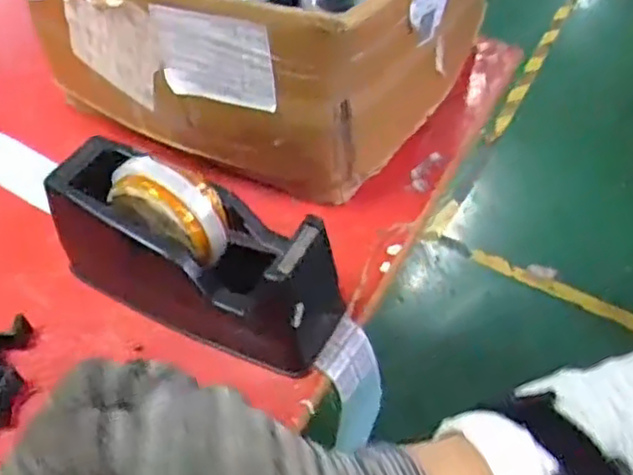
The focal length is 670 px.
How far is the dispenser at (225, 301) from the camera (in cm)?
45.1
